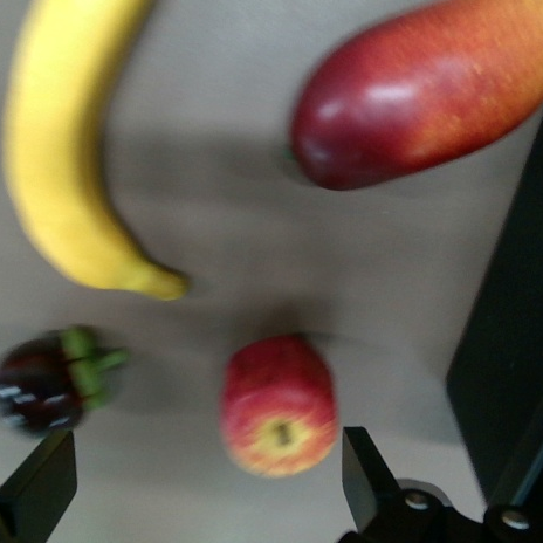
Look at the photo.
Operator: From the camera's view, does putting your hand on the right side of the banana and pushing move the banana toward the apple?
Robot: no
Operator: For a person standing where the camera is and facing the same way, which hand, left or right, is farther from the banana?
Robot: right
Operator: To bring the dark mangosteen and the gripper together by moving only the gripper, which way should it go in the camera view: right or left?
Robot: left
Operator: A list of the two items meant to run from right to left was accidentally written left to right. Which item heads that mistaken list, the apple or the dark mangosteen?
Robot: the dark mangosteen
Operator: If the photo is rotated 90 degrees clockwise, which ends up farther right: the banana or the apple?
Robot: the banana
